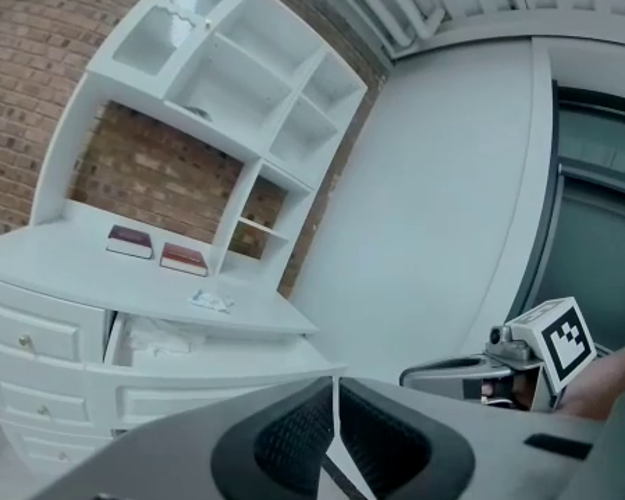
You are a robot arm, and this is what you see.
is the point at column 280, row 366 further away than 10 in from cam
yes
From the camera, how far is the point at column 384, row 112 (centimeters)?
approx. 130.1 cm
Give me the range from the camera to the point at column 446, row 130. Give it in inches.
approx. 36.0 in
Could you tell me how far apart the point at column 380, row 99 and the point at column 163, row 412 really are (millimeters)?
approx. 1954 mm
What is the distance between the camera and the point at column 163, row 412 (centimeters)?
approx. 26.4 cm
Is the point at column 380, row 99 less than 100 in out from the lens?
yes
